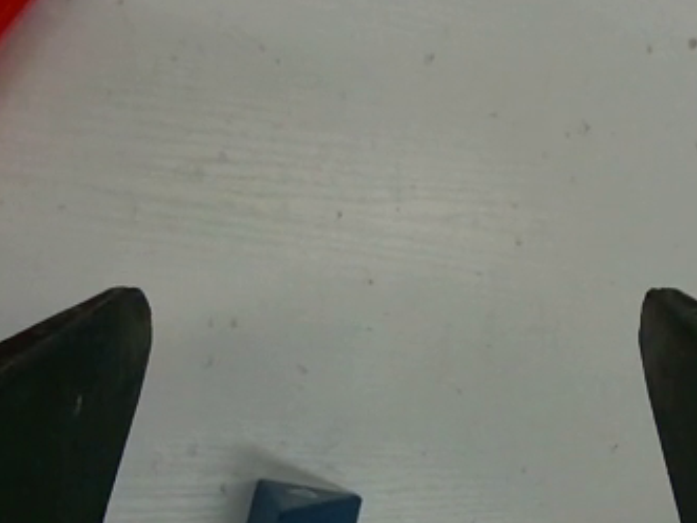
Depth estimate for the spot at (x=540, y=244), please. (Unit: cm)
33.1
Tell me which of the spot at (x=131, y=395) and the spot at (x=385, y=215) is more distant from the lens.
spot at (x=385, y=215)
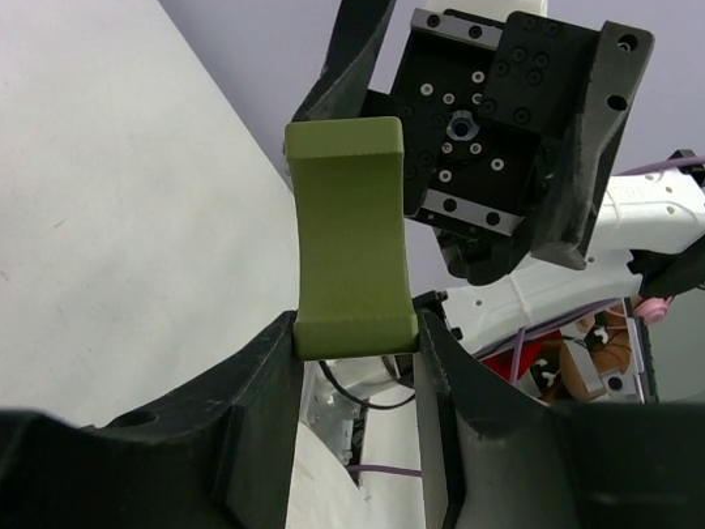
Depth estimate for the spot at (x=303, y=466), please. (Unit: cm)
48.9
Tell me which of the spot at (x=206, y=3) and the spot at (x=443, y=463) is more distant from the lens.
spot at (x=206, y=3)
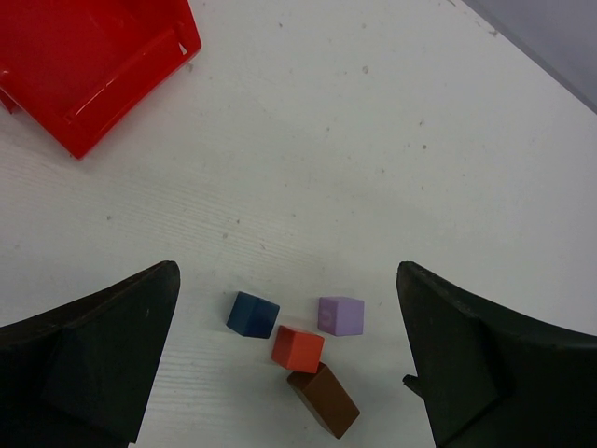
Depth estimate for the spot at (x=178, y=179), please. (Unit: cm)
27.7
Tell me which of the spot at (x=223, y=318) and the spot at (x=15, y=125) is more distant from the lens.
spot at (x=223, y=318)
